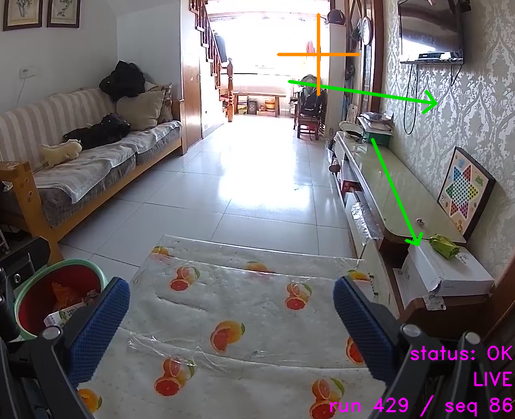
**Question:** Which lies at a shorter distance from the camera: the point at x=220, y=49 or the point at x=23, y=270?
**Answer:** The point at x=23, y=270, I think.

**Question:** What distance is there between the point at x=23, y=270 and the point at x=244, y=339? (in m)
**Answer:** Around 0.39m.

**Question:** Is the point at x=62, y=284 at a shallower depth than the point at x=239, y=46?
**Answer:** yep

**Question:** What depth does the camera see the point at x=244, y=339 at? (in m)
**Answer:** 0.40m from the camera.

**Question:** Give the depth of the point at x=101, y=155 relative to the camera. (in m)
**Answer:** The point at x=101, y=155 sits about 1.39m away.

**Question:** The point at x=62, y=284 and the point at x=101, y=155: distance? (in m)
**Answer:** About 1.20m, straight-line.

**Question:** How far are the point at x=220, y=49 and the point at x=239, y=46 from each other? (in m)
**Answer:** 0.51m

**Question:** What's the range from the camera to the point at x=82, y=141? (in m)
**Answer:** Approximately 1.49m.

